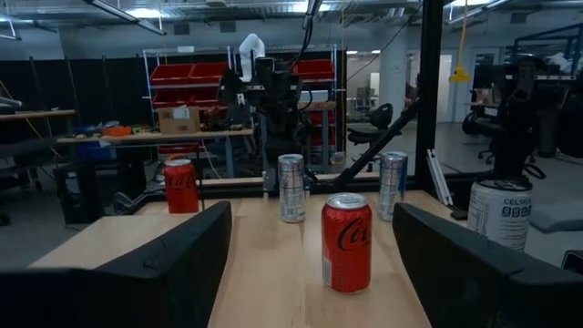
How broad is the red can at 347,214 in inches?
2.4
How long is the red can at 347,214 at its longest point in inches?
5.0
